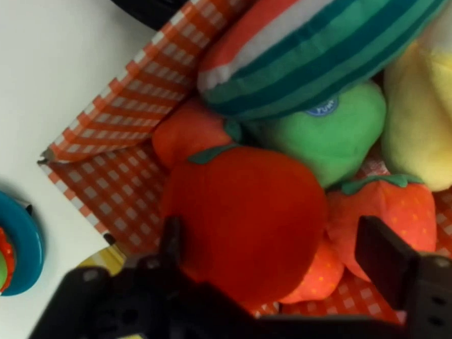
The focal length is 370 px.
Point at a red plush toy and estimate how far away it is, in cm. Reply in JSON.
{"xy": [244, 196], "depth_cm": 14.6}
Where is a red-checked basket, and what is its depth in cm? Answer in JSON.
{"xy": [100, 166], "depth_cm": 18.8}
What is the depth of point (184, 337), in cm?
9.8
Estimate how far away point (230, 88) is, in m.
0.154
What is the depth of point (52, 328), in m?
0.090
